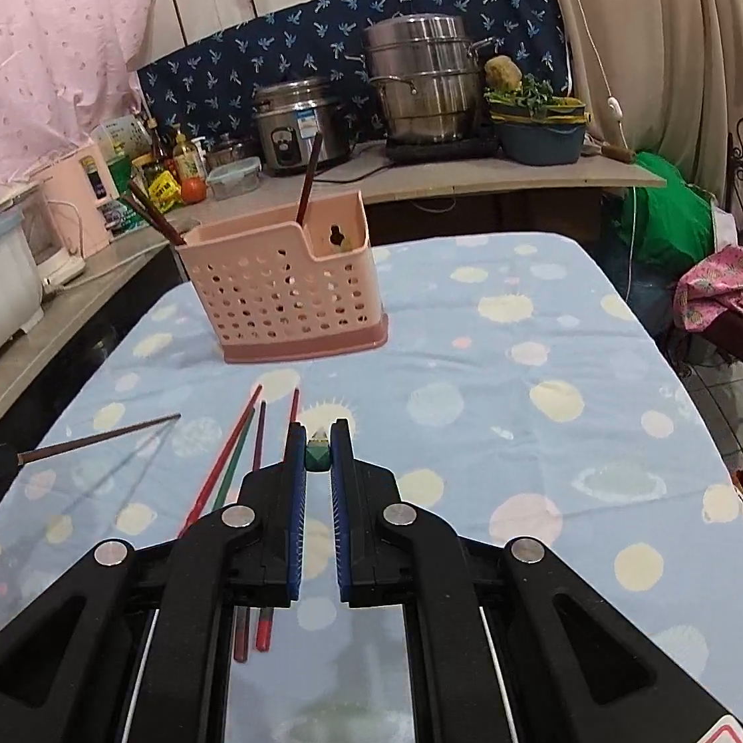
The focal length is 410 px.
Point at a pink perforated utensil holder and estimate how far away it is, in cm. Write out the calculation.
Pixel: (278, 291)
Edges: (267, 210), (298, 359)
Span in pixels = √((298 − 267)² + (359 − 210)²) = 152 px
Physical span ≈ 15.9 cm
Depth = focal length × physical span ÷ span in pixels = 410 × 15.9 ÷ 152 = 42.9 cm
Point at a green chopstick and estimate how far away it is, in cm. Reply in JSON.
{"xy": [226, 479], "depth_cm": 31.2}
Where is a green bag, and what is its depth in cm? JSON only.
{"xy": [658, 239], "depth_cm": 71.9}
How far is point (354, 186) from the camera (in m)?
0.83
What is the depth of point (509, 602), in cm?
5.3
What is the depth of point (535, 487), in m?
0.24
